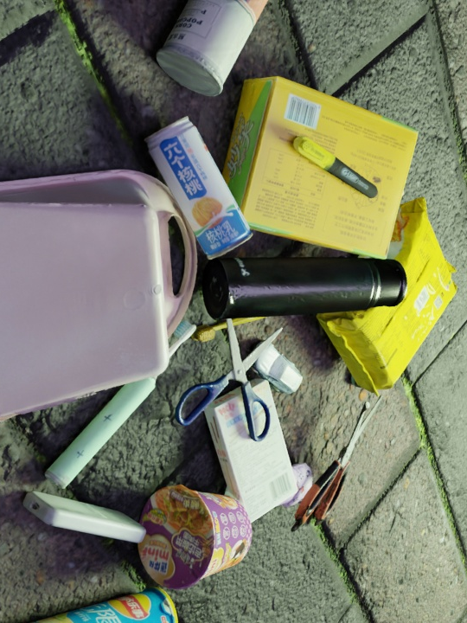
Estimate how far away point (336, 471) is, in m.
1.08
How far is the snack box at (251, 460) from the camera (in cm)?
96.8
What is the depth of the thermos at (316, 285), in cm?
92.5
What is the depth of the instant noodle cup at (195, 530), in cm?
91.5
